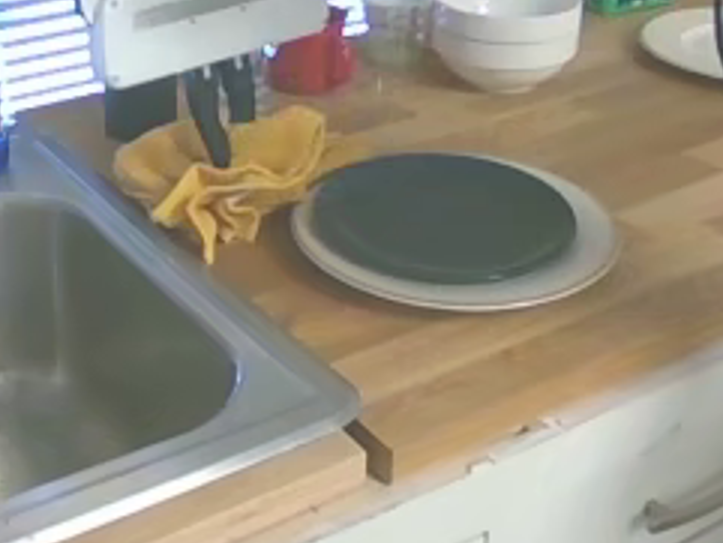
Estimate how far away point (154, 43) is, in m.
0.900
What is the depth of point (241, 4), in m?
0.926
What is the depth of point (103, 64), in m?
0.887
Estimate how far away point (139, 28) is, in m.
0.893
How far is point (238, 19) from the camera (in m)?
0.928
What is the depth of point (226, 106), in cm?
95.7
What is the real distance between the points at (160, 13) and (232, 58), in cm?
7.5
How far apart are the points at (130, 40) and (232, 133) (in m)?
0.125
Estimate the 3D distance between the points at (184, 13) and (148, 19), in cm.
3.0
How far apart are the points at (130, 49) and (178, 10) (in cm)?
4.9
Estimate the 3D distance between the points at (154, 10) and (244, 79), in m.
0.099
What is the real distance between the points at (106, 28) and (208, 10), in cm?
8.5
